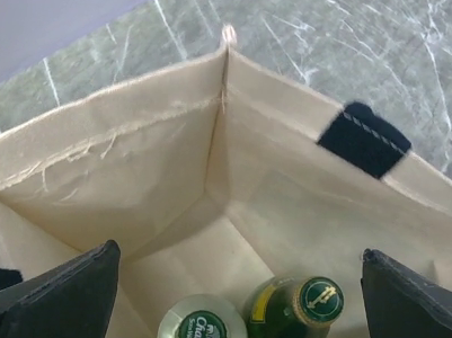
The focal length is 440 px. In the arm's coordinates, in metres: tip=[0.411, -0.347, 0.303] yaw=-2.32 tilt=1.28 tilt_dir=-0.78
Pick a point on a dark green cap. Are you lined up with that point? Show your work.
Dark green cap: at (202, 336)
Going straight down, the gripper lands at: (219, 318)
Error right in the picture ≈ -0.010 m
Error up in the picture ≈ -0.015 m
Picture right, in the arm's axes = (cos(yaw), sin(yaw)) = (cos(-2.32), sin(-2.32)) = (-0.681, -0.732)
Picture up, in the arm's axes = (-sin(yaw), cos(yaw)) = (0.732, -0.681)
Move = error right · picture right + error up · picture up = -0.010 · (-0.681, -0.732) + (-0.015) · (0.732, -0.681) = (-0.004, 0.018) m
Target = tip + move = (0.411, -0.347) + (-0.004, 0.018) = (0.407, -0.329) m
Length of the move = √((-0.004)² + 0.018²) = 0.018 m
Lined up (within 0.02 m)? 0.018 < 0.02, so yes
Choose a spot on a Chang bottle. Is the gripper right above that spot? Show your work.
Chang bottle: at (294, 334)
Going straight down, the gripper lands at: (219, 318)
Error right in the picture ≈ 0.051 m
Error up in the picture ≈ -0.007 m
Picture right, in the arm's axes = (cos(yaw), sin(yaw)) = (cos(-2.32), sin(-2.32)) = (-0.681, -0.732)
Picture up, in the arm's axes = (-sin(yaw), cos(yaw)) = (0.732, -0.681)
Move = error right · picture right + error up · picture up = 0.051 · (-0.681, -0.732) + (-0.007) · (0.732, -0.681) = (-0.040, -0.033) m
Target = tip + move = (0.411, -0.347) + (-0.040, -0.033) = (0.371, -0.380) m
Length of the move = √((-0.040)² + (-0.033)²) = 0.052 m
Lined up (within 0.02 m)? 0.052 ≥ 0.02, so no
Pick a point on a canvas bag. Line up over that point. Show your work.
Canvas bag: at (174, 193)
Going straight down, the gripper lands at: (219, 318)
Error right in the picture ≈ -0.039 m
Error up in the picture ≈ 0.102 m
Picture right, in the arm's axes = (cos(yaw), sin(yaw)) = (cos(-2.32), sin(-2.32)) = (-0.681, -0.732)
Picture up, in the arm's axes = (-sin(yaw), cos(yaw)) = (0.732, -0.681)
Move = error right · picture right + error up · picture up = -0.039 · (-0.681, -0.732) + 0.102 · (0.732, -0.681) = (0.101, -0.041) m
Target = tip + move = (0.411, -0.347) + (0.101, -0.041) = (0.512, -0.388) m
Length of the move = √(0.101² + (-0.041)²) = 0.109 m
Lined up before moving (within 0.02 m)? 0.109 ≥ 0.02, so no
